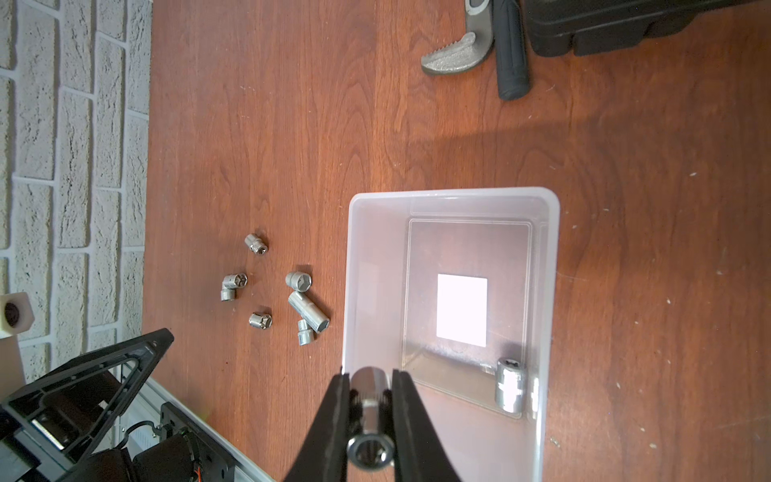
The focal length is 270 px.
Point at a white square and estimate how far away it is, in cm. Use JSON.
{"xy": [461, 310], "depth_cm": 20.0}
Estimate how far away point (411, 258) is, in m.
0.222
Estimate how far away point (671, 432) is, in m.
0.145
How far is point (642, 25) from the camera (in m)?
0.136
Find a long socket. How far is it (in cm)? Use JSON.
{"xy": [370, 451], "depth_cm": 6.4}
